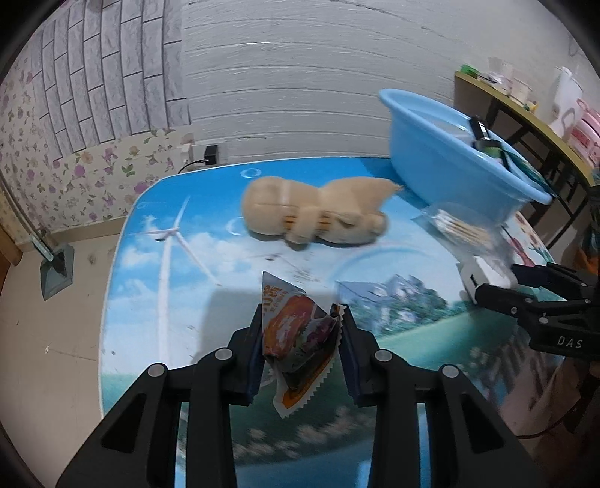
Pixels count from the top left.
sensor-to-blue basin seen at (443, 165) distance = 6.7 inches
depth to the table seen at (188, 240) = 6.9 inches
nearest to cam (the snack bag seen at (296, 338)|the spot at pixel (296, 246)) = the snack bag seen at (296, 338)
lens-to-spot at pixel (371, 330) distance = 5.5 inches
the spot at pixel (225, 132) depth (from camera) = 24.7 inches
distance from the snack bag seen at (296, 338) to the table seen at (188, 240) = 5.2 inches
